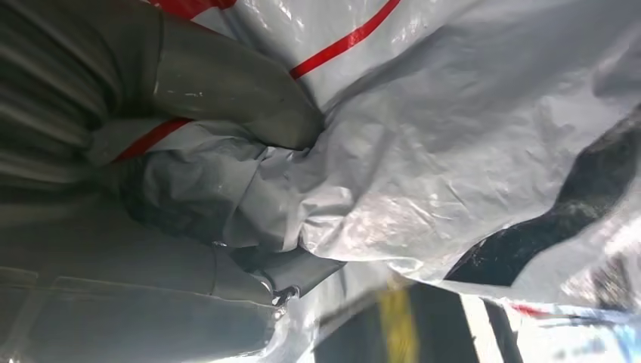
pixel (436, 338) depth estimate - 28 centimetres
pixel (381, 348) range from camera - 27 centimetres
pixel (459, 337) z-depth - 28 centimetres
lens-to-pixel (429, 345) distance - 27 centimetres
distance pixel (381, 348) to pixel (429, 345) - 4 centimetres
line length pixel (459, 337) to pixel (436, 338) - 2 centimetres
